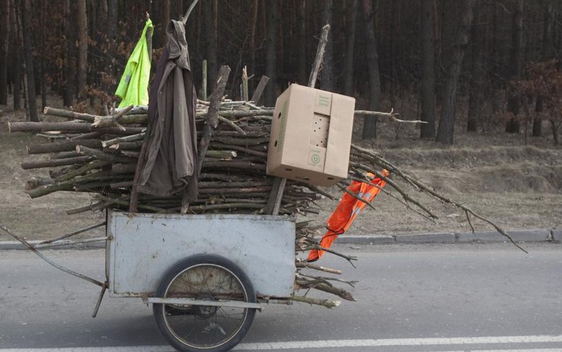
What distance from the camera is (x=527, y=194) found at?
1300 cm

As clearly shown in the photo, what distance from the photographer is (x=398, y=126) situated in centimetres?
1975

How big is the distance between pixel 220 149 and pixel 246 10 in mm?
26524

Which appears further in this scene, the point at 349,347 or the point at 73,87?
the point at 73,87

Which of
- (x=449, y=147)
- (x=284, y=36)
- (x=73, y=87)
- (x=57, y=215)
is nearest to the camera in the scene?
(x=57, y=215)

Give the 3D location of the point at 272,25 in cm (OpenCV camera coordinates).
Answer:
(-27, -469, 2114)

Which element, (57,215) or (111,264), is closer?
(111,264)

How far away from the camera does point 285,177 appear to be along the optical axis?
16.0 feet

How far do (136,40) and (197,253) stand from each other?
13961 mm

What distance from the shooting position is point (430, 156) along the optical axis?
16243mm

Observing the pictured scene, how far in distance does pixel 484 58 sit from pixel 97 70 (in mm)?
20445

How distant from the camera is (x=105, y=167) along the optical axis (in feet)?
16.0

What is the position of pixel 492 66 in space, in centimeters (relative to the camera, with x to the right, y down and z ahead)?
(994, -513, 3171)

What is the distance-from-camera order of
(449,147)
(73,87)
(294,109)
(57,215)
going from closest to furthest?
(294,109), (57,215), (449,147), (73,87)

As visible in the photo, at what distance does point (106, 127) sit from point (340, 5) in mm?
26415

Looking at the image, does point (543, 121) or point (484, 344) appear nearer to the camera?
point (484, 344)

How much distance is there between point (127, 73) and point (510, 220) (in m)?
6.98

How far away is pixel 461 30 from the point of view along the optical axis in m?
18.3

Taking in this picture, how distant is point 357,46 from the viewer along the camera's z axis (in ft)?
102

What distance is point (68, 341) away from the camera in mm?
5273

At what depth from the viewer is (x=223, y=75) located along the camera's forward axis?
472 cm

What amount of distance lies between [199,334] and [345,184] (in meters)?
1.62

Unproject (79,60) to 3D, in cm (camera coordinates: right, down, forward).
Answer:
(-606, -347, 2032)
